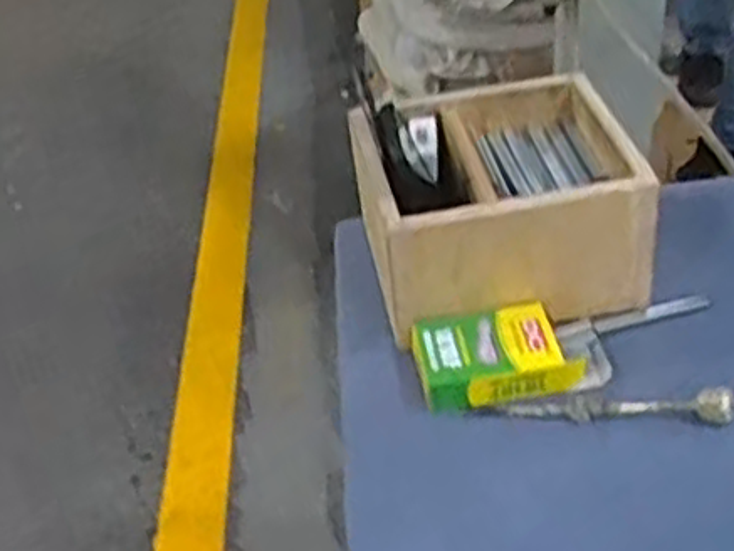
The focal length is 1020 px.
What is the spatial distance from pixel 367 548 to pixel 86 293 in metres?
1.517

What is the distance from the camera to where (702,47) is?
191.1cm

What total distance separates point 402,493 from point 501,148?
1.131ft

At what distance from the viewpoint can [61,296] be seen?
2.111 meters

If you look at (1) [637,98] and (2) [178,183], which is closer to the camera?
(1) [637,98]

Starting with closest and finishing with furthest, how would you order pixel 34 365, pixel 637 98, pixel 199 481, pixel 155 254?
pixel 637 98
pixel 199 481
pixel 34 365
pixel 155 254

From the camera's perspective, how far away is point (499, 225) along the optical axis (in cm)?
81.4

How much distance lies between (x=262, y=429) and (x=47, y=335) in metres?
0.537

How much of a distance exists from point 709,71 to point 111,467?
1339mm

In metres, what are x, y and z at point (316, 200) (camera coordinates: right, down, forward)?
(-0.115, -0.170, 2.309)

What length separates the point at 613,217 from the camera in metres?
0.824

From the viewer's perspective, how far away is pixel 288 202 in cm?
234.9

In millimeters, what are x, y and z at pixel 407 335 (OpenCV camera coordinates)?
(34, 50, 848)

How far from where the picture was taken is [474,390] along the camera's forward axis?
80.8 cm

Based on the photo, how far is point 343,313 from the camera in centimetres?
91.1

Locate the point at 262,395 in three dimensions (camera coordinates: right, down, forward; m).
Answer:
(-0.192, 0.221, 1.866)

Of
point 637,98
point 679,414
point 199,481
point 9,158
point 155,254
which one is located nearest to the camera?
point 679,414

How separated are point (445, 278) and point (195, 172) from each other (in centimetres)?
164.9

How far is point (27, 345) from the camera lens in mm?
2005

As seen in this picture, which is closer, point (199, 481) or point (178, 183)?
point (199, 481)

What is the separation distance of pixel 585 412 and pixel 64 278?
5.223ft

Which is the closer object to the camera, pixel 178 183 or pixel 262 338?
pixel 262 338

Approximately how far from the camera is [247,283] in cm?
211.6
